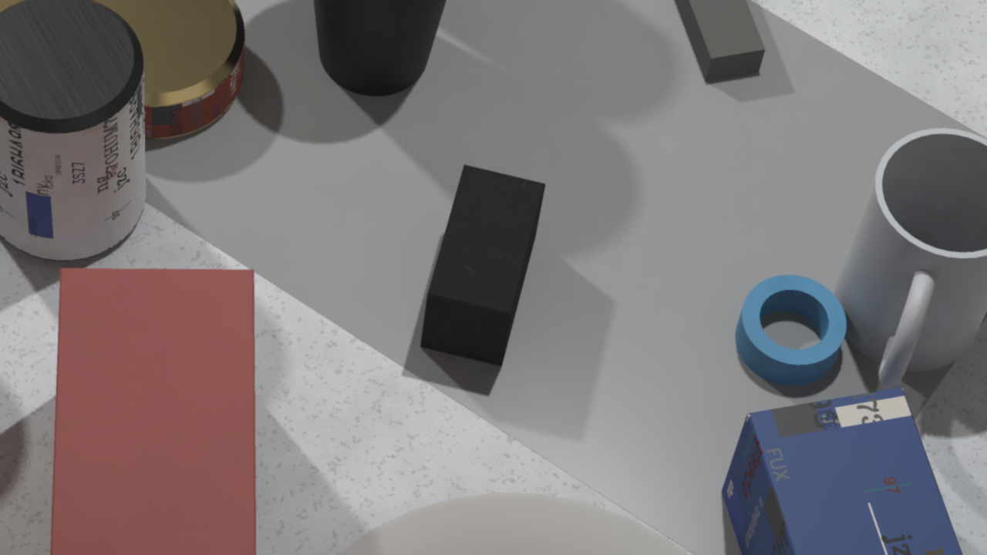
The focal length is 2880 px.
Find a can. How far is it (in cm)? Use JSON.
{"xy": [69, 129], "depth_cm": 122.9}
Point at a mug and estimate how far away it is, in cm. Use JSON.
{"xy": [911, 277], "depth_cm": 126.9}
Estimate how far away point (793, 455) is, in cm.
121.7
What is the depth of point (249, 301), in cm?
120.1
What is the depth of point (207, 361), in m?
1.183
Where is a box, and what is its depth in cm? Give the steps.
Pixel: (482, 265)
Endpoints: (458, 355), (505, 174)
Span in the image = √((505 - 458)² + (355 - 174)²) = 187 px
Physical span ≈ 8.5 cm
Depth = focal length · physical span / span in the image = 2880 · 8.5 / 187 = 130.9 cm
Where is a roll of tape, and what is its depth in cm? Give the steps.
Pixel: (800, 303)
Endpoints: (771, 381), (809, 278)
Span in the image = √((809 - 771)² + (381 - 278)²) = 110 px
Physical span ≈ 5.2 cm
Depth = focal length · physical span / span in the image = 2880 · 5.2 / 110 = 136.1 cm
